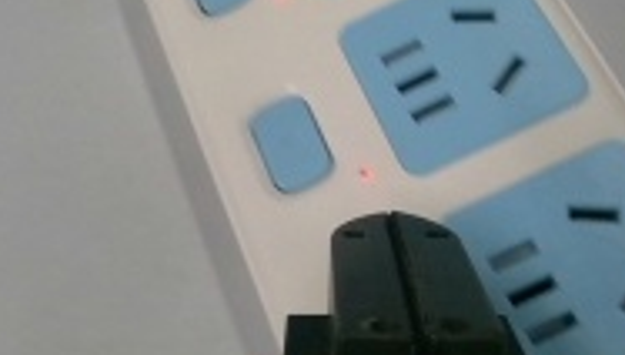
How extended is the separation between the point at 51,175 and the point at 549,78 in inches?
4.59

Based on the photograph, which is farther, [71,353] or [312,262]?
[71,353]

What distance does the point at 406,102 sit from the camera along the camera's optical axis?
129 millimetres

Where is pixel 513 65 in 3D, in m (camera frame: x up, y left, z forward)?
(0.019, -0.035, 0.127)

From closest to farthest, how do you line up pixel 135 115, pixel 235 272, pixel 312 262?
1. pixel 312 262
2. pixel 235 272
3. pixel 135 115

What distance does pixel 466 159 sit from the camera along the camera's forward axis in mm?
122

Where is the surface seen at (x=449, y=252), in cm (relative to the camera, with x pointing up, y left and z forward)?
(-0.9, -1.7, 8.9)

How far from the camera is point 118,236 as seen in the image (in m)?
0.166

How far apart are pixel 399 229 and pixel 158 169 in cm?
8.8

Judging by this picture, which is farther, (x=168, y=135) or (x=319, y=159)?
(x=168, y=135)

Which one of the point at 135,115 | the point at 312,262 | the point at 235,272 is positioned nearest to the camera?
the point at 312,262

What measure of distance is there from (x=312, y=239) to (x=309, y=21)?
0.141 feet

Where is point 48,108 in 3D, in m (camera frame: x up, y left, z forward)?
(0.017, 0.066, 0.183)

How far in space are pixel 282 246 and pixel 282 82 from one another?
3.2 centimetres

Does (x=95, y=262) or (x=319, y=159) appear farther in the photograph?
(x=95, y=262)

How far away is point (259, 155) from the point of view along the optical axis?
0.132 meters

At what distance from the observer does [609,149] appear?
0.117m

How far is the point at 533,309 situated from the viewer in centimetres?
11.1

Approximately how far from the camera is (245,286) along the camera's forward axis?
154 mm

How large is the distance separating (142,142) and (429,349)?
0.384ft

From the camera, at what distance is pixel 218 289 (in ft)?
0.510

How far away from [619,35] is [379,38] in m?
0.057

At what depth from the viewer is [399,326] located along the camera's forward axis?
0.075m
